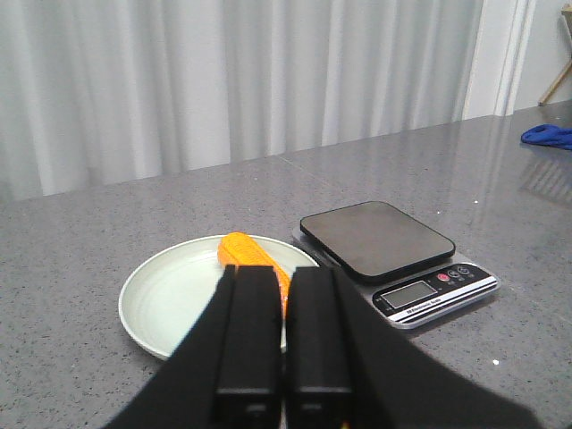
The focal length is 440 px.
How far back from the lens is the spot at (x=492, y=69), in inches? Answer: ~44.1 in
How far is the spot at (x=410, y=301) from the spot at (x=481, y=79), in inches? Answer: ~34.9 in
More than 7.4 in between the camera and the spot at (x=410, y=301)? Return a boolean. Answer: True
I'm wondering how far the spot at (x=149, y=123) is from the spot at (x=260, y=113). I need it in inches. Answer: ~8.6 in
Which sits closer to the camera, the spot at (x=120, y=163) or the spot at (x=481, y=79), in this frame? Answer: The spot at (x=120, y=163)
Find out if the spot at (x=337, y=392) is farther than 7 in from the camera
Return a boolean. Answer: False
checking depth order, the spot at (x=260, y=113) or the spot at (x=149, y=123) nearer the camera? Answer: The spot at (x=149, y=123)
